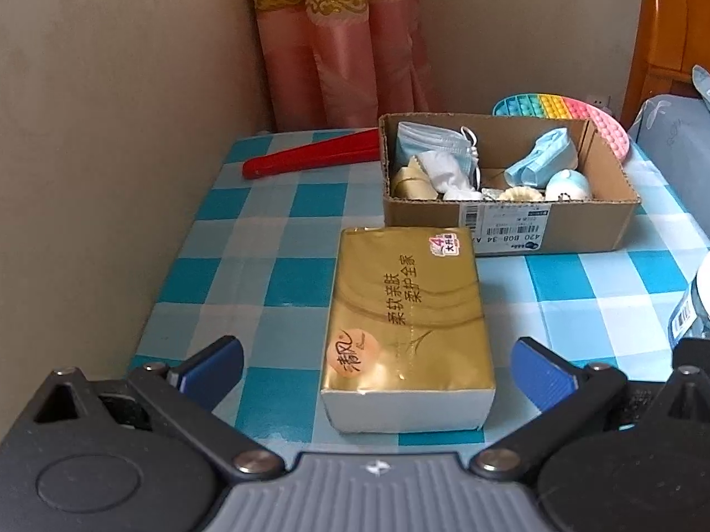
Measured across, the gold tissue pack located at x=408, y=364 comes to 9 centimetres.
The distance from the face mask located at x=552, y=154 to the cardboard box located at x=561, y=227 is 9 centimetres.
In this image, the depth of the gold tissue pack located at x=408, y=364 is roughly 22 centimetres.
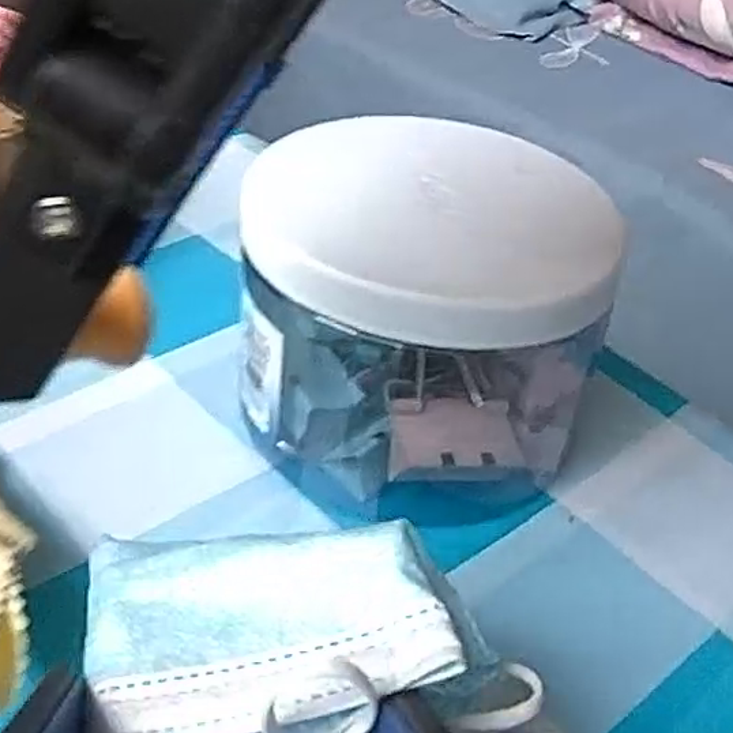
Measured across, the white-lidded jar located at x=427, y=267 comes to 9 centimetres.
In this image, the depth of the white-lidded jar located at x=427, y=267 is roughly 22 centimetres.
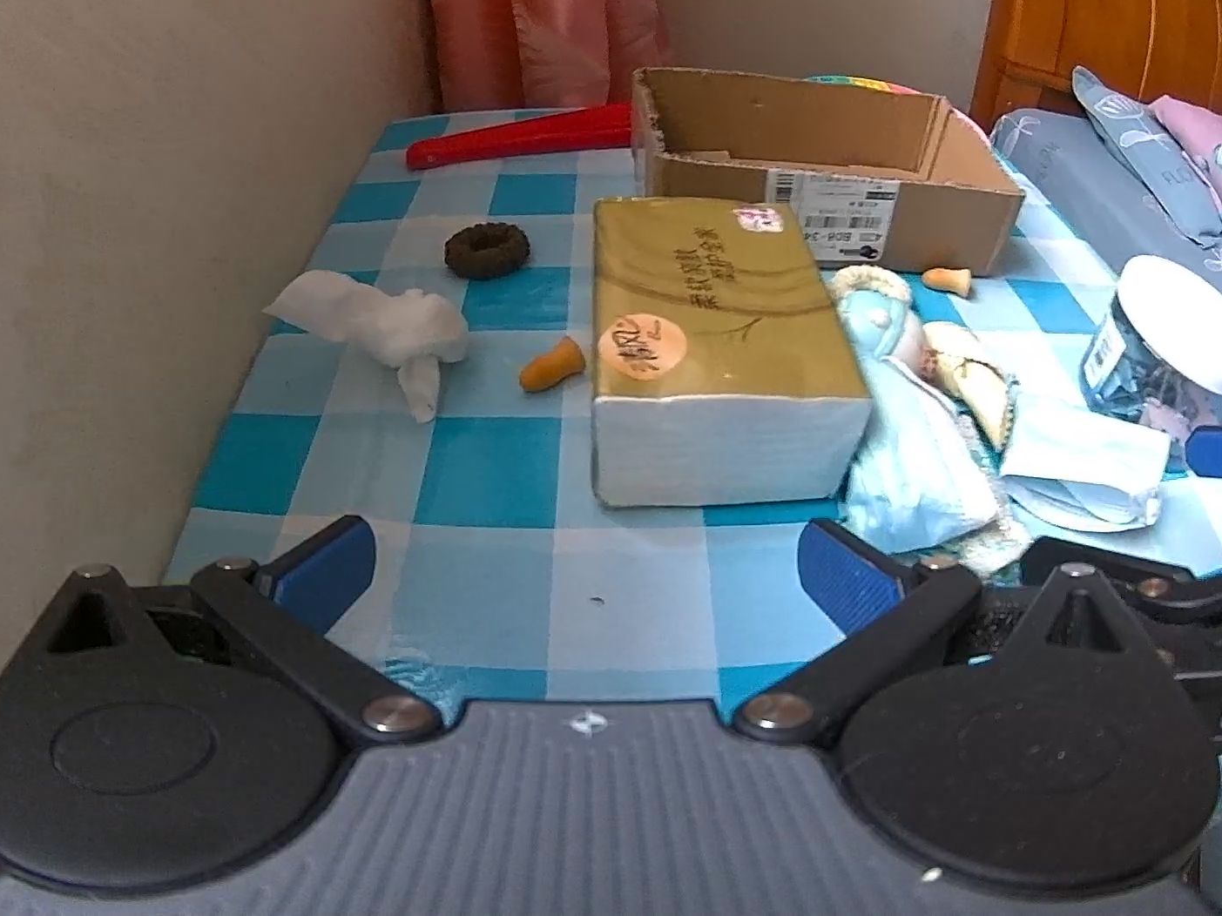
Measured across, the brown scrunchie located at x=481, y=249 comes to 5 centimetres.
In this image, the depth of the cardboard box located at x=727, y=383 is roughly 21 centimetres.
